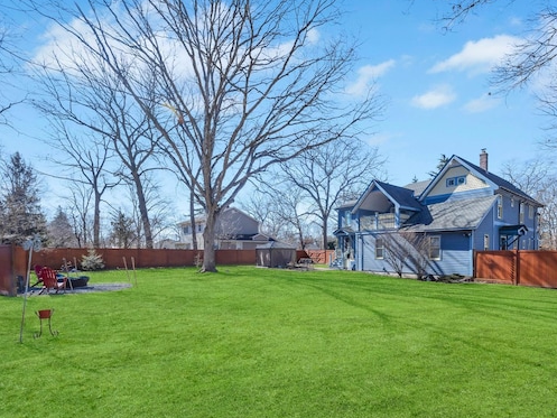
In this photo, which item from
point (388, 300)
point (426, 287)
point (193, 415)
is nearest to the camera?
point (193, 415)

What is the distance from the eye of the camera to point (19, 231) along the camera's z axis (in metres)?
26.8

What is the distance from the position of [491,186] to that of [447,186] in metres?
2.79

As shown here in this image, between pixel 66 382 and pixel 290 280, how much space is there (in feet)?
40.5

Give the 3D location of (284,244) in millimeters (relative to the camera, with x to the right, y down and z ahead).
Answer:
(533, 3086, 31364)

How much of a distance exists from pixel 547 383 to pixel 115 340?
248 inches

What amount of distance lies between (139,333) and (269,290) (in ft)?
21.5

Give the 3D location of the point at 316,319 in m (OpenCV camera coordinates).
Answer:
(0.83, 2.37, 7.77)

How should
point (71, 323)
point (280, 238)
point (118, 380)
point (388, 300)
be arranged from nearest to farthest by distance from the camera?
point (118, 380), point (71, 323), point (388, 300), point (280, 238)

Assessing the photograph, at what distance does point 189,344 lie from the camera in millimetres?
6004

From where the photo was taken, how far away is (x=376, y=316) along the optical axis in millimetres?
8008

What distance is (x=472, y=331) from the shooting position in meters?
6.47

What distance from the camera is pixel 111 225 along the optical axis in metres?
38.1

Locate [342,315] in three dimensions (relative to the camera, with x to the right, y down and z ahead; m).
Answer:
(1.45, 2.41, 8.18)

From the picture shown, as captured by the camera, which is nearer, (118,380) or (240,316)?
(118,380)

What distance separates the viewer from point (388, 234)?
20666mm

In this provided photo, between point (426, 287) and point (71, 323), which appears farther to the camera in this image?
point (426, 287)

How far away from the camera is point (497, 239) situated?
800 inches

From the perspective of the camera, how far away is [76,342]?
6.25 meters

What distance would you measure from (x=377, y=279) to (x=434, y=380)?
14.0 m

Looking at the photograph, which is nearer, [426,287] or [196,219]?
[426,287]

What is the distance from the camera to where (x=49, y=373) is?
4.78 m

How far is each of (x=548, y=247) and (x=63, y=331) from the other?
146 ft
